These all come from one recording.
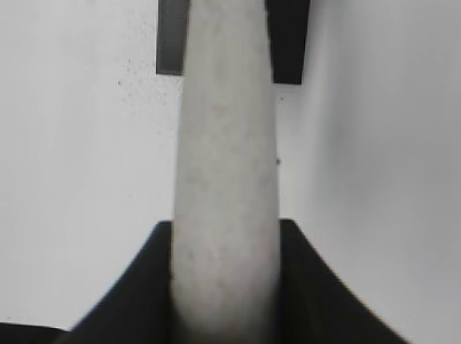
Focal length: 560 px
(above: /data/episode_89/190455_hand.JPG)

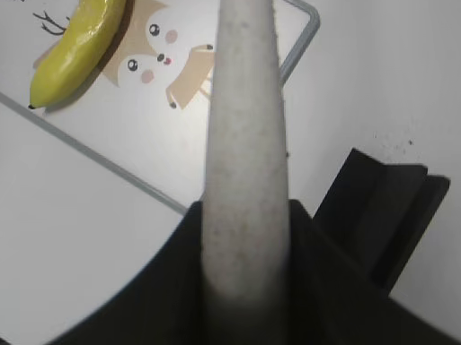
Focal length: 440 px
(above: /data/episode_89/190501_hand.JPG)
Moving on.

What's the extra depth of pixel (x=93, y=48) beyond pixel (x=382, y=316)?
Measured from the camera, pixel (x=93, y=48) sits behind pixel (x=382, y=316) by 324 mm.
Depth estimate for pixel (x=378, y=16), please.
The estimated depth of pixel (x=378, y=16) from the camera is 378 mm.
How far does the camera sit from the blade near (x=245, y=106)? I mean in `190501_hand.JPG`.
The blade near (x=245, y=106) sits 92 mm from the camera.
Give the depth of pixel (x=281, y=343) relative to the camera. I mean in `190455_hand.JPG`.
The picture puts pixel (x=281, y=343) at a depth of 94 mm.
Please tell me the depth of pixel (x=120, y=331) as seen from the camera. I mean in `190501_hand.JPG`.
Looking through the camera, pixel (x=120, y=331) is about 67 mm away.
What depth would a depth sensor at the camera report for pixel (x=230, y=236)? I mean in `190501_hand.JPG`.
The picture puts pixel (x=230, y=236) at a depth of 89 mm.
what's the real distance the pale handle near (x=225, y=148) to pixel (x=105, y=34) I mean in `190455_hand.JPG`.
The distance from the pale handle near (x=225, y=148) to pixel (x=105, y=34) is 230 mm.
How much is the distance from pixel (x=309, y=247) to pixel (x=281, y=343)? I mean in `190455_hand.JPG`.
Measured point to point, pixel (x=309, y=247) and pixel (x=281, y=343) are 18 mm apart.
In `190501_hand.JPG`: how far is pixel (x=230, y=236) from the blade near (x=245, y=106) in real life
The straight-line distance between the blade near (x=245, y=106) and pixel (x=230, y=236) is 27 mm.
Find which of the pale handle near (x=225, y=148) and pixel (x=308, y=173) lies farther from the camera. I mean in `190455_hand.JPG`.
Of the pale handle near (x=225, y=148) and pixel (x=308, y=173), the one farther from the camera is pixel (x=308, y=173).
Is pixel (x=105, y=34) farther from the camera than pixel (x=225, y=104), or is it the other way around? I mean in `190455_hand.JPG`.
From the camera's viewpoint, the farther of pixel (x=105, y=34) and pixel (x=225, y=104) is pixel (x=105, y=34).
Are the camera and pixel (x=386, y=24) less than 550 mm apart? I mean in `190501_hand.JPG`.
Yes
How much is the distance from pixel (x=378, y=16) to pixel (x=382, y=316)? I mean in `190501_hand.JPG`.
Straight-line distance, pixel (x=378, y=16) to pixel (x=382, y=316): 365 mm.
